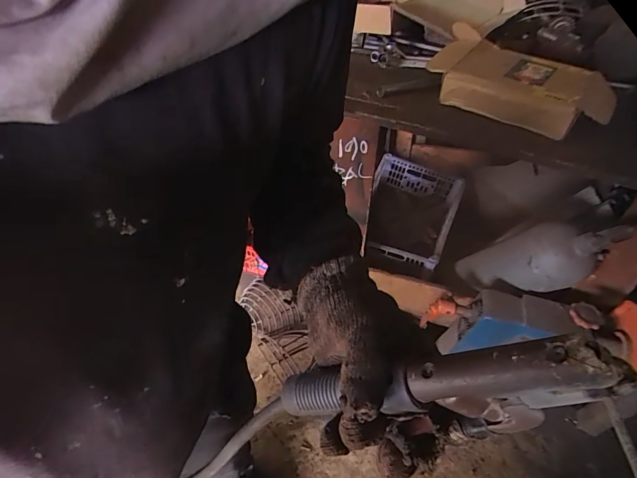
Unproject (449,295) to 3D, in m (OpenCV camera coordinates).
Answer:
(0.344, 0.148, 1.023)

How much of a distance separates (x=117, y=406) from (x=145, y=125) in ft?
0.506

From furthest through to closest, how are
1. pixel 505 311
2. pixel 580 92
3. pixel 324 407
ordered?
1. pixel 505 311
2. pixel 580 92
3. pixel 324 407

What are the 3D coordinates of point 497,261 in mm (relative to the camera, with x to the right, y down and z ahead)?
(463, 58, 1009)

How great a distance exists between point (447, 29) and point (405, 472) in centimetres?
116.2

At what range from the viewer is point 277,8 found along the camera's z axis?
0.175m

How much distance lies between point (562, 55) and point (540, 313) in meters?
0.658

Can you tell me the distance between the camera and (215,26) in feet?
0.517

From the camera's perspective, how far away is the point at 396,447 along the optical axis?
0.237 m

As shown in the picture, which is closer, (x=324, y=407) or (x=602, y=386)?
(x=602, y=386)

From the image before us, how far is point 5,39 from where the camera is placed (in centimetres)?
11.5

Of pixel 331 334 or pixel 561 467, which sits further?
pixel 561 467

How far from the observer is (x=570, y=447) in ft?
3.814

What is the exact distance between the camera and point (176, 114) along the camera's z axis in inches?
7.04

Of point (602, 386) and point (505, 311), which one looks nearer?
point (602, 386)

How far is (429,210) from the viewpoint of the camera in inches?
56.35

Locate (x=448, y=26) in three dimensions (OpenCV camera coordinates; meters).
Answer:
(0.367, -0.600, 1.099)

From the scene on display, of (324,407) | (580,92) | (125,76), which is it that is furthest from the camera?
(580,92)

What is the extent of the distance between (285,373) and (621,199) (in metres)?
0.950

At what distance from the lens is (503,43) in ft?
3.514

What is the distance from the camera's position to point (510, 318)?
942mm

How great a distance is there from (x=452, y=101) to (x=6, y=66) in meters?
0.877

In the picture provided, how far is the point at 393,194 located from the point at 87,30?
1.451 metres
